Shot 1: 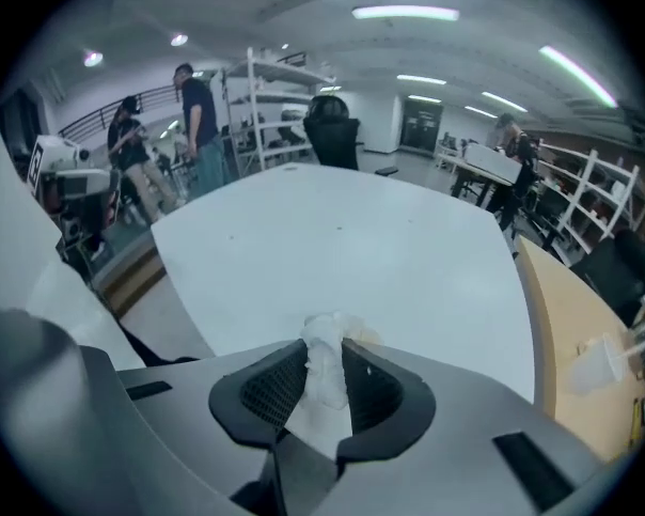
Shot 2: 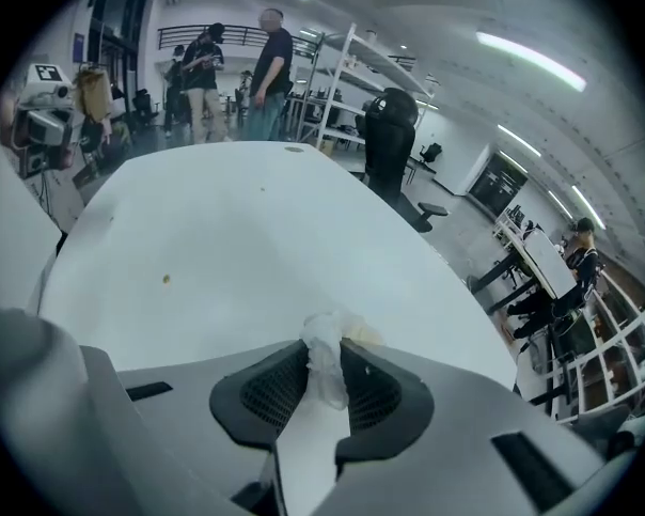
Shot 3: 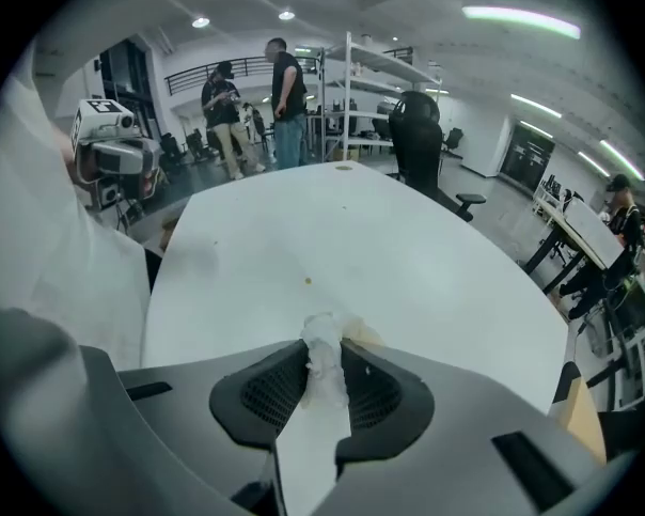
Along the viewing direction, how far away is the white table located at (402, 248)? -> 22.8 centimeters
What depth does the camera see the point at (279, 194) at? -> 36.9 centimeters
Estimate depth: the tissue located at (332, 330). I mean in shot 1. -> 10.3 centimeters
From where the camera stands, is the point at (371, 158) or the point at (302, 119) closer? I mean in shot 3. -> the point at (302, 119)
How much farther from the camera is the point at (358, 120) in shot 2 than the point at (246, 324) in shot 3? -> 231.0 centimeters
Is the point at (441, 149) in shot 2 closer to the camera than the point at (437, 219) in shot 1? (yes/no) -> no
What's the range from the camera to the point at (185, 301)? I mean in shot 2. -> 10.8 centimeters
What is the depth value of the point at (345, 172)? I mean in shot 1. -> 51.7 centimeters
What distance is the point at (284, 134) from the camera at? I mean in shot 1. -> 275.0 centimeters
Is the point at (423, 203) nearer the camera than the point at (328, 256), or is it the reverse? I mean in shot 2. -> the point at (328, 256)
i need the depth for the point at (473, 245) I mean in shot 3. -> 23.0 centimeters
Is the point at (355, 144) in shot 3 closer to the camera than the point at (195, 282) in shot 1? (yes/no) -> no
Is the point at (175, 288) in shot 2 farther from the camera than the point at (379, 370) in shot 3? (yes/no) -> yes
